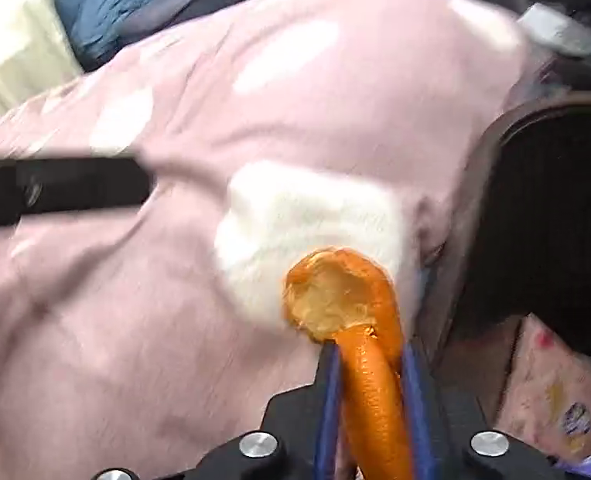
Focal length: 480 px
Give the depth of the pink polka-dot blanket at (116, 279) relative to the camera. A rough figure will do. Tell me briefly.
The camera sees the pink polka-dot blanket at (116, 279) at a depth of 16 cm.
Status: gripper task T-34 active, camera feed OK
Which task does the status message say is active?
The active task is T-34.
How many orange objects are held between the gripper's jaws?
The gripper is holding one orange object.
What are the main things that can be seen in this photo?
Gripper jaws, a glossy orange item, spotted pink fabric, black objects
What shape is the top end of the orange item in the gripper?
Rounded, with a raised rim
